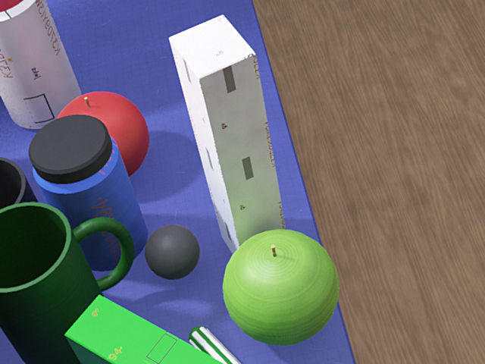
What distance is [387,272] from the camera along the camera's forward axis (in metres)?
1.631

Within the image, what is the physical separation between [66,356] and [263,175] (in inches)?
7.63

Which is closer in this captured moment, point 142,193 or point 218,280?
point 218,280

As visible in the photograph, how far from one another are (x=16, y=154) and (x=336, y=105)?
1.248 m

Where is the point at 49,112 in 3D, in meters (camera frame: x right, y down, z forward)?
(-0.178, -0.064, 0.786)

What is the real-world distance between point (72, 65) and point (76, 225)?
279 mm

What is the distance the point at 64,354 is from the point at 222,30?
259 millimetres

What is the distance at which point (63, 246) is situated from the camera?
624mm

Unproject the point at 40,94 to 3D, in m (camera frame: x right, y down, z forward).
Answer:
(-0.183, -0.079, 0.768)

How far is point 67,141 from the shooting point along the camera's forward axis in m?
0.610

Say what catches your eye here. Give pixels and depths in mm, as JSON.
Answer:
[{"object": "mug", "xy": [57, 290], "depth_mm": 565}, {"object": "box", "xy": [229, 128], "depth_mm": 544}]

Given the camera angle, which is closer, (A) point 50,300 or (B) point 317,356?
(A) point 50,300

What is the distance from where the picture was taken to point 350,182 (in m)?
1.794

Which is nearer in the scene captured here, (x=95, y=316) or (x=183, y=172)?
(x=95, y=316)

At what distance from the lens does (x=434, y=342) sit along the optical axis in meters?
1.520

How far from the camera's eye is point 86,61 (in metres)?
0.863

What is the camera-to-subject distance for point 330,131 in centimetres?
190.0

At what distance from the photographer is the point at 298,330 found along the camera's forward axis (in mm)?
572
